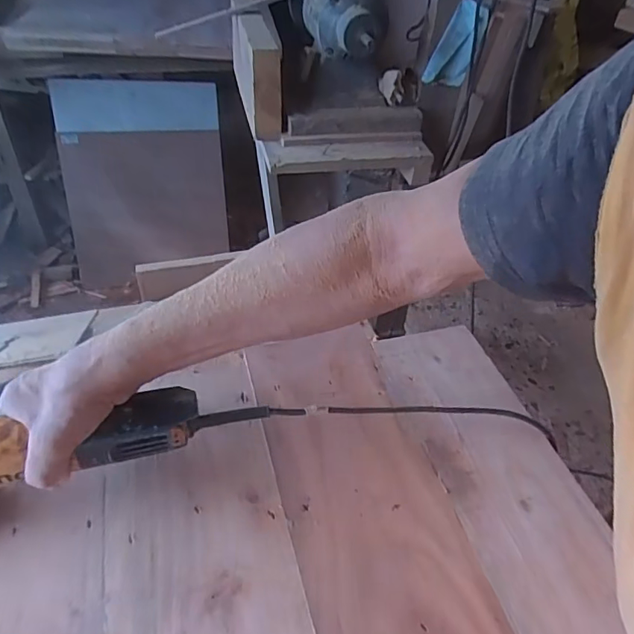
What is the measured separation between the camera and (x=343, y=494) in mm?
477

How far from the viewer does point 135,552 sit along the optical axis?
43.1cm

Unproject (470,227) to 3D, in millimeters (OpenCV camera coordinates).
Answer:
(86, -50, 279)

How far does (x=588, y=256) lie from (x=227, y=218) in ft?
7.476

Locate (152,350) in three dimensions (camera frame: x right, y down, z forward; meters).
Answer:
(-0.124, 0.025, 0.384)

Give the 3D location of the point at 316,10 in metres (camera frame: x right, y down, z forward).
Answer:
(0.000, -0.527, 0.858)

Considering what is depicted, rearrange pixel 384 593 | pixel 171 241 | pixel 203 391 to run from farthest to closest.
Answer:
pixel 171 241 → pixel 203 391 → pixel 384 593

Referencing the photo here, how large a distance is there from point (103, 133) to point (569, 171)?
1.954 metres

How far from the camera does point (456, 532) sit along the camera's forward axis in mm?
462

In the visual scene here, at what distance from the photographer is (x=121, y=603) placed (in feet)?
1.320

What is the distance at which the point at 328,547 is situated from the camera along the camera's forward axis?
0.442 m

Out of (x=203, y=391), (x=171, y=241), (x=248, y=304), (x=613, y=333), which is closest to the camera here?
(x=613, y=333)

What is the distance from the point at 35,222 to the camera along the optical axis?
2001mm

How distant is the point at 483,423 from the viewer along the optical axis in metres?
0.537

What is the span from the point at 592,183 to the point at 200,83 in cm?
194.7

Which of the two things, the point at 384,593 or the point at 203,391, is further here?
the point at 203,391

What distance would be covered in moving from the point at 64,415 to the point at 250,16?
2.762 ft

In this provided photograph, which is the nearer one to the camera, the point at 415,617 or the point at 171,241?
the point at 415,617

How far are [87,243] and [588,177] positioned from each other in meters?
2.103

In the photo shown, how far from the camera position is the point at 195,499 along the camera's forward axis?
1.527ft

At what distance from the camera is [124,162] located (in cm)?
197.2

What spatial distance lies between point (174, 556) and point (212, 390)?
0.172 m
